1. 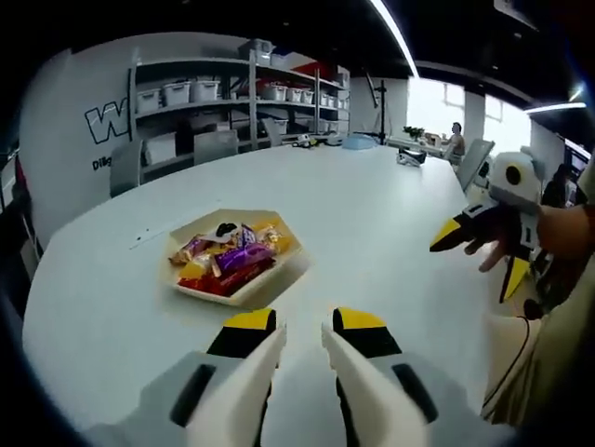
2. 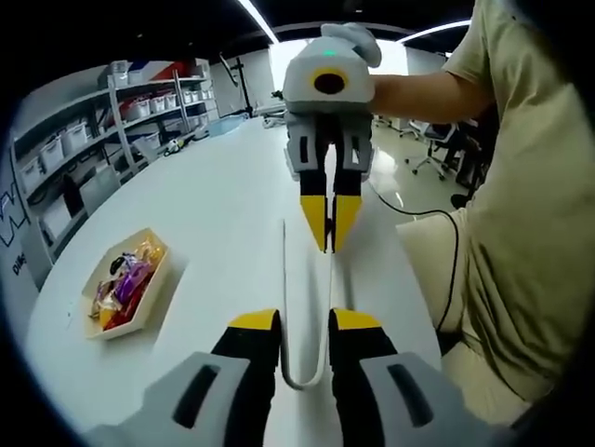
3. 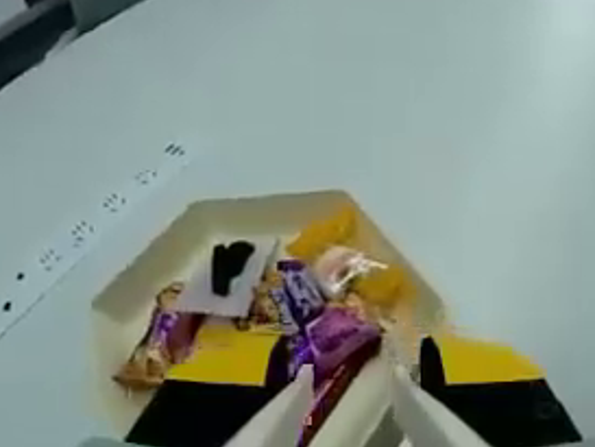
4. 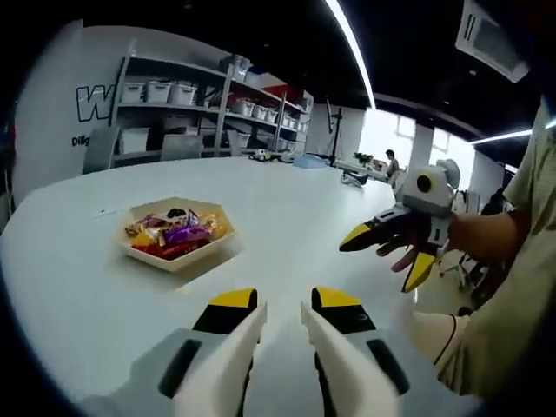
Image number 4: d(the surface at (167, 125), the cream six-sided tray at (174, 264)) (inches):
103
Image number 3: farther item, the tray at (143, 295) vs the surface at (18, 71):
surface at (18, 71)
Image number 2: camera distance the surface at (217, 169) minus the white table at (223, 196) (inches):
6
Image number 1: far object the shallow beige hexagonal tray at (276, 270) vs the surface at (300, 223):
surface at (300, 223)
